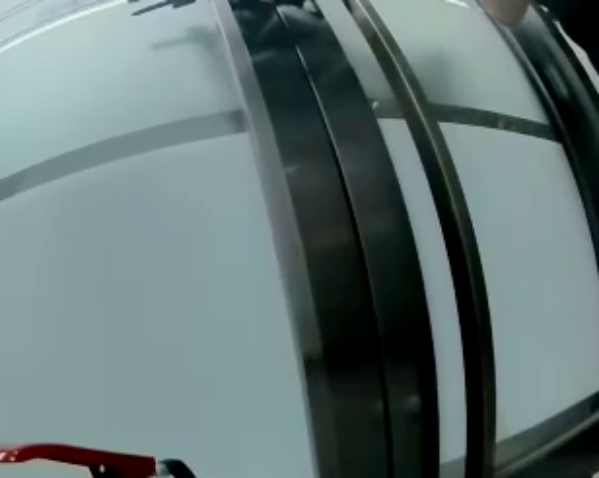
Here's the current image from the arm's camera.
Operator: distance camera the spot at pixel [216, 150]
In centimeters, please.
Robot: Around 47.6 centimeters.
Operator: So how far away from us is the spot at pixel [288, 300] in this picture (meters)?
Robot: Around 0.421 meters.
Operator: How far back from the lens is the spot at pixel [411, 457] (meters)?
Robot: Around 0.387 meters.
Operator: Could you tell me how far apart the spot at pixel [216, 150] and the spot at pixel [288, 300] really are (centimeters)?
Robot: Around 26.4 centimeters.
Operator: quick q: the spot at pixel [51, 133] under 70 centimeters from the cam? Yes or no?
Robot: Yes.
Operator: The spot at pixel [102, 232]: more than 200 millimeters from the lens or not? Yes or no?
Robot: Yes.
